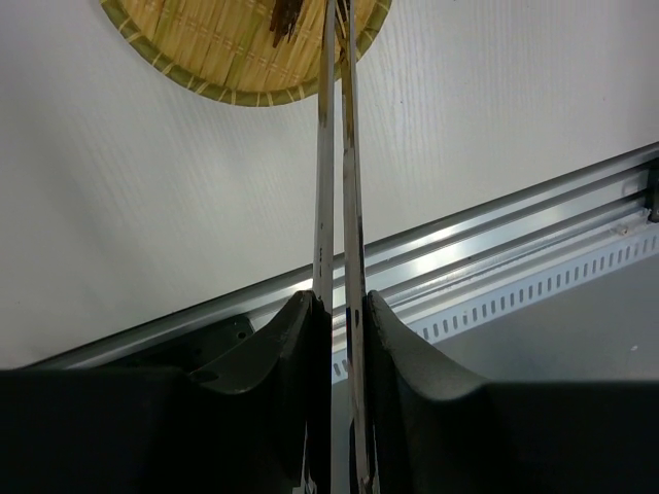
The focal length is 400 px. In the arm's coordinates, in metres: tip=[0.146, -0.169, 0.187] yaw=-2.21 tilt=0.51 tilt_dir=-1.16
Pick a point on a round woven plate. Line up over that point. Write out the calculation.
Round woven plate: at (211, 45)
Going straight down, the gripper lands at: (277, 179)
Gap right in the picture ~ -0.036 m
Gap up in the picture ~ 0.090 m
Picture right, in the arm's axes = (cos(yaw), sin(yaw)) = (cos(-2.21), sin(-2.21)) = (-0.597, -0.803)
Picture up, in the arm's axes = (-sin(yaw), cos(yaw)) = (0.803, -0.597)
Move = gap right * picture right + gap up * picture up = -0.036 * (-0.597, -0.803) + 0.090 * (0.803, -0.597) = (0.094, -0.025) m
New position = tip + move = (0.146, -0.169) + (0.094, -0.025) = (0.240, -0.194) m
Length of the move = sqrt(0.094**2 + (-0.025)**2) = 0.097 m
Lined up before moving (within 0.02 m)? 0.097 >= 0.02, so no
